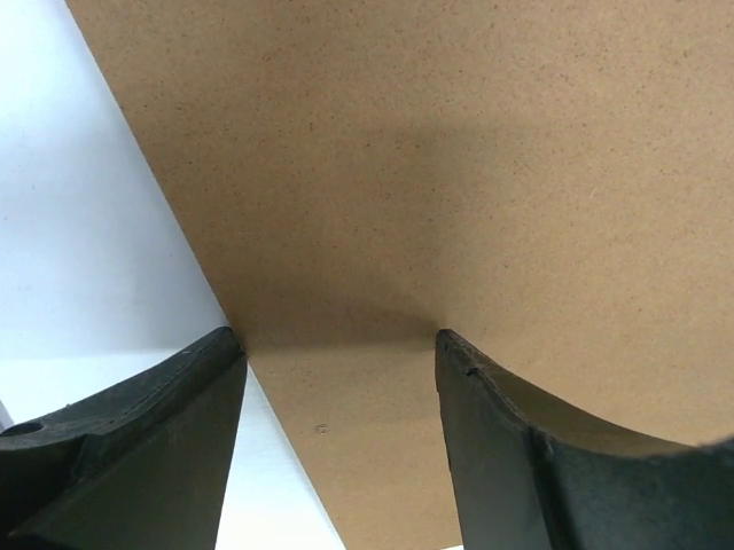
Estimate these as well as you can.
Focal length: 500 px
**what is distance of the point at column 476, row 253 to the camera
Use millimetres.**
138 millimetres

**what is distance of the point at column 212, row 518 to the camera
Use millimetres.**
114 millimetres

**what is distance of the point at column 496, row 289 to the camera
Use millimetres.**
145 millimetres

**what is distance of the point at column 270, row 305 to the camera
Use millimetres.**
141 millimetres

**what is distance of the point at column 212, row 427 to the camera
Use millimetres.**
114 millimetres

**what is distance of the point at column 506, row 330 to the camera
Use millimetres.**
155 millimetres

